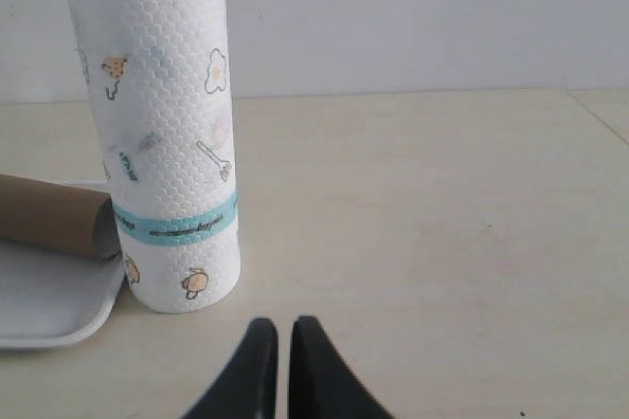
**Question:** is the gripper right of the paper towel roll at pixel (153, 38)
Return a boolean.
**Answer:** true

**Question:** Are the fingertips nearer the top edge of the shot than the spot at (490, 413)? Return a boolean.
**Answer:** true

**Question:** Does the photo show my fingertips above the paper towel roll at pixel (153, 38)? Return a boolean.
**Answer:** false

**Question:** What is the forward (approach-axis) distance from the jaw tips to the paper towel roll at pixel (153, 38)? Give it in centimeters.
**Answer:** 17.7

